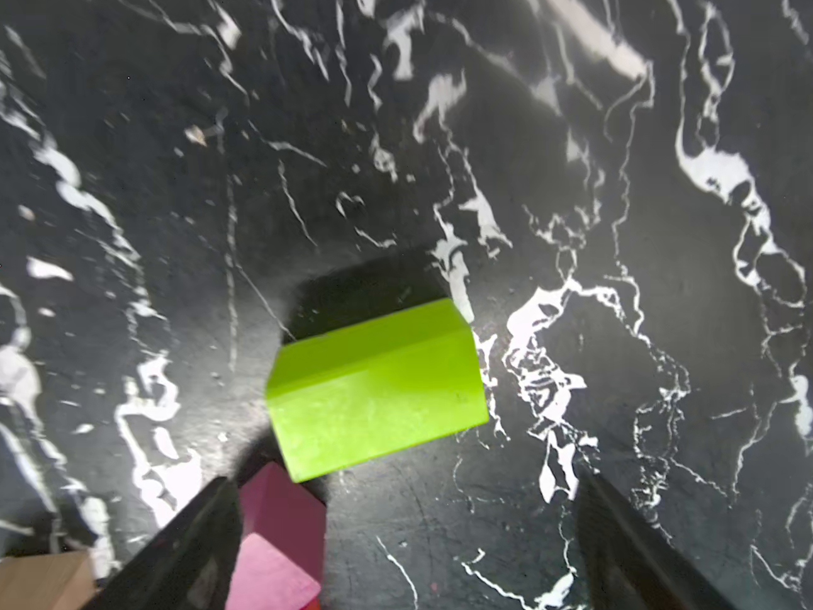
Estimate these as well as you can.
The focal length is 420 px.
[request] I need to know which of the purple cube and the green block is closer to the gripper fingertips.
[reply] the green block
